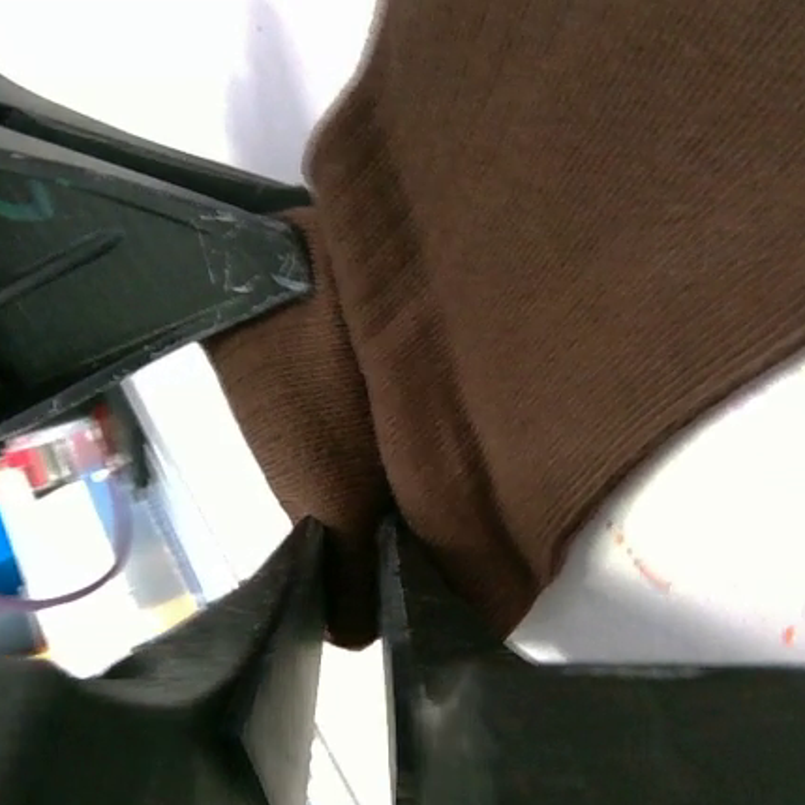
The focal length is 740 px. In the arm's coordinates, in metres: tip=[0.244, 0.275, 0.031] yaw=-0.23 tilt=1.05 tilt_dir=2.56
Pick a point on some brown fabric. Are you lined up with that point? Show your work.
Brown fabric: pixel (597, 205)
Where the gripper would land if lowered straight down: (354, 532)
Gap right in the picture ≈ 0.035 m
Gap up in the picture ≈ 0.071 m
Picture right, in the arm's axes = (cos(yaw), sin(yaw)) = (cos(-0.23), sin(-0.23)) = (0.974, -0.228)
Picture up, in the arm's axes = (-sin(yaw), cos(yaw)) = (0.228, 0.974)
Move = gap right × picture right + gap up × picture up = 0.035 × (0.974, -0.228) + 0.071 × (0.228, 0.974) = (0.050, 0.061) m
Goal = tip + move = (0.244, 0.275) + (0.050, 0.061) = (0.294, 0.336) m
Distance to move = √(0.050² + 0.061²) = 0.079 m
Lined up (within 0.02 m)? 0.079 ≥ 0.02, so no
